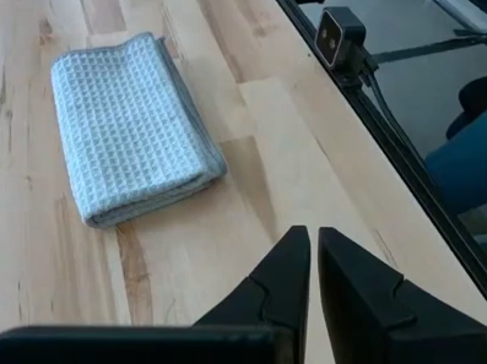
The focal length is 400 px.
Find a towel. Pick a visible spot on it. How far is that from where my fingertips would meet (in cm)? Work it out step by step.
Where the fingertips would meet: at (313, 251), depth ≈ 11.0 cm
Towel: at (131, 123), depth ≈ 32.4 cm
Ahead = object depth - fingertip depth = 32.4 - 11.0 = 21.4 cm
Right of the fingertips ≈ -12.8 cm
Down from the fingertips ≈ -6.7 cm
Total distance = √(ahead² + right² + down²) = √(21.4² + (-12.8)² + (-6.7)²) = 25.8 cm
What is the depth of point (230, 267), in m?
0.28
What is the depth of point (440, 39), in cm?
197.7
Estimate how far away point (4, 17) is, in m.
0.43
